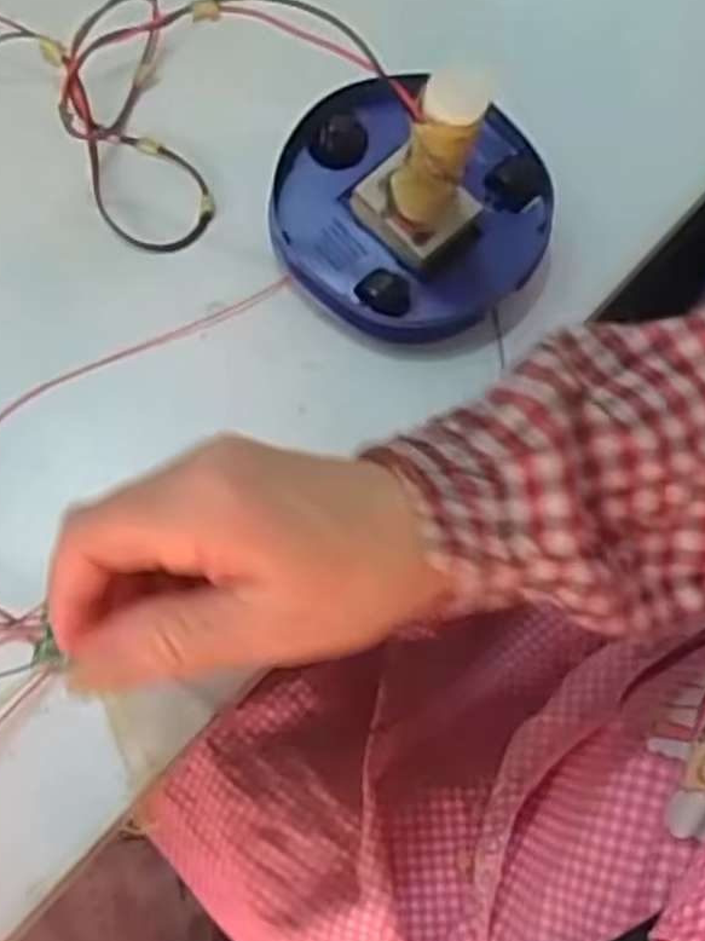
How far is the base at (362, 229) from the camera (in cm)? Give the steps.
Edge pixels: (267, 212), (553, 212)
Physical size ≈ 11.6 cm
Size in pixels = 553 - 267 = 286 px
Focal length ≈ 970 px
Distance from the camera = focal length × physical size / size in pixels = 970 × 11.6 / 286 = 39.3 cm
